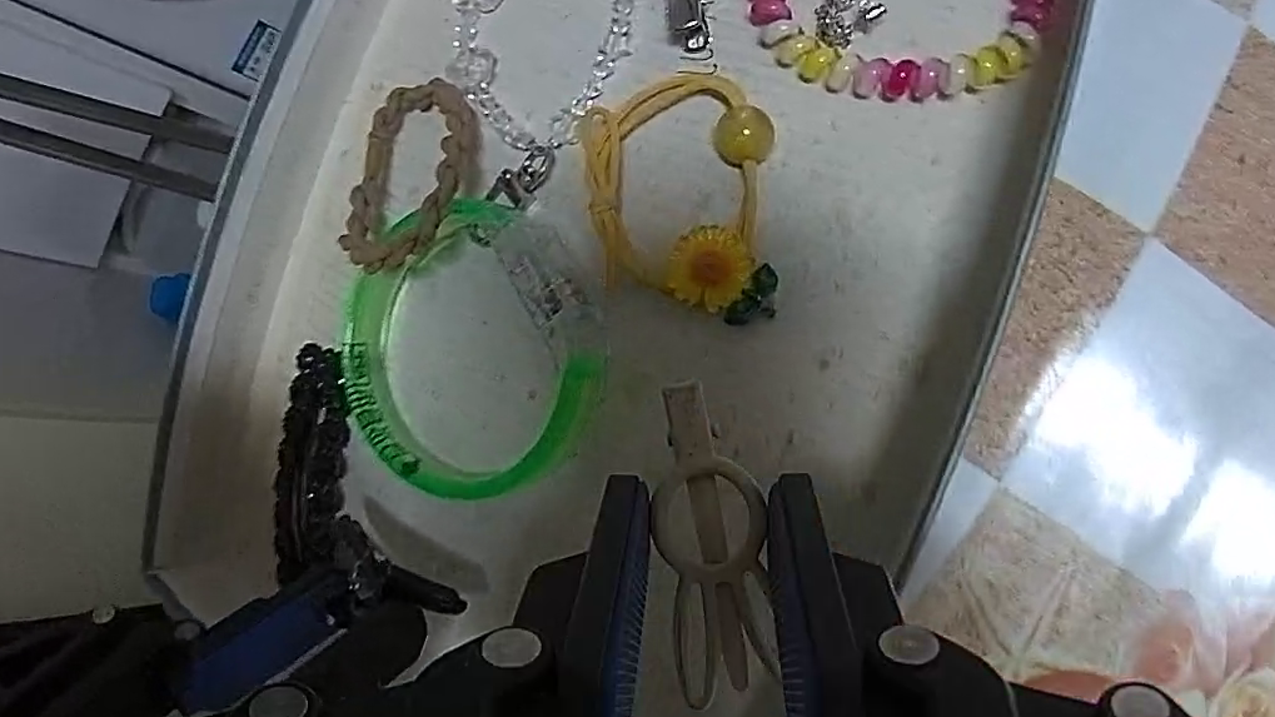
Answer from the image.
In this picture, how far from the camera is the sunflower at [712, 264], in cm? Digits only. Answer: 17.3
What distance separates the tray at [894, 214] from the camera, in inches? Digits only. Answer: 6.7
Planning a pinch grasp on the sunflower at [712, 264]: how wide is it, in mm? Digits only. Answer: 19
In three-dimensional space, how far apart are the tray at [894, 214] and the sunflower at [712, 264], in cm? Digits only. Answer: 4.3
